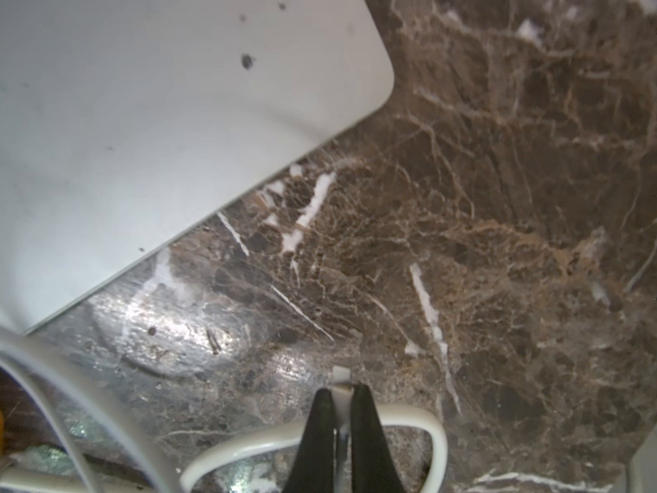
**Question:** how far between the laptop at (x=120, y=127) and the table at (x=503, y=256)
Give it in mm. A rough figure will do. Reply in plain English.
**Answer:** The 3D distance between the laptop at (x=120, y=127) and the table at (x=503, y=256) comes to 167 mm.

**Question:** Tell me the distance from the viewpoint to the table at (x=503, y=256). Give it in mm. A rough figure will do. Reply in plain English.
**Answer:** The scene depth at the table at (x=503, y=256) is 129 mm.

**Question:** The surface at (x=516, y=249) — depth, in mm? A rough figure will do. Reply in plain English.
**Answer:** From the look of it, the surface at (x=516, y=249) is 129 mm from the camera.

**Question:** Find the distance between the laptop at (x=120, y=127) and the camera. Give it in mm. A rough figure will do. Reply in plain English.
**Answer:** The camera sees the laptop at (x=120, y=127) at a depth of 102 mm.

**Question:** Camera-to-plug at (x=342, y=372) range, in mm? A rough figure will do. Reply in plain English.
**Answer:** Relative to the camera, the plug at (x=342, y=372) sits at a depth of 141 mm.

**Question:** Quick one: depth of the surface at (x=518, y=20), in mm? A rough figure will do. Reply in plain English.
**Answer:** The distance from the camera to the surface at (x=518, y=20) is 108 mm.

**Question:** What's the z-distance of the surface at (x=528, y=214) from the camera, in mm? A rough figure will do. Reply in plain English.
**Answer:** In camera coordinates, the surface at (x=528, y=214) has a depth of 125 mm.

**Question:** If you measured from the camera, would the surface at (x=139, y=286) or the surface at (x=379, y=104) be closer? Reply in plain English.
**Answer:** Of the surface at (x=139, y=286) and the surface at (x=379, y=104), the camera is closer to the surface at (x=379, y=104).

